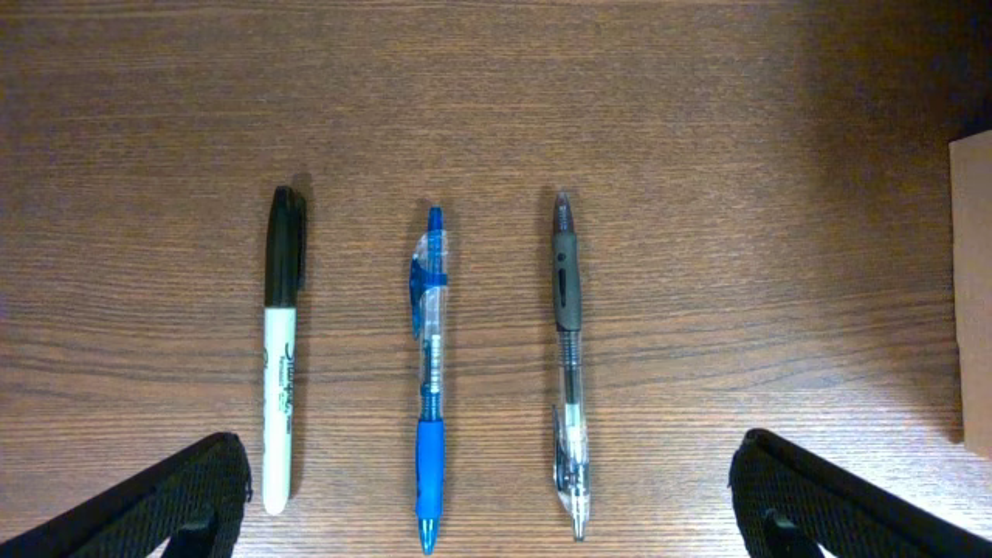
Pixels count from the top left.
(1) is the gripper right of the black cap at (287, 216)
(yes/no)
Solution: yes
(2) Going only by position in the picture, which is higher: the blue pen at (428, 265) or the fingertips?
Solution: In the picture, the blue pen at (428, 265) appears higher than the fingertips.
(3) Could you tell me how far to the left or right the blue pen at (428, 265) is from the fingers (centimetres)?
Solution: 2.8cm to the left.
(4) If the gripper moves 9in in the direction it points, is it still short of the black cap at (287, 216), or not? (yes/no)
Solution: no
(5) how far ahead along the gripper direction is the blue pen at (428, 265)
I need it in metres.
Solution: 0.119m from the fingertips.
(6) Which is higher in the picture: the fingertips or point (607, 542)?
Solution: The fingertips are higher in the picture.
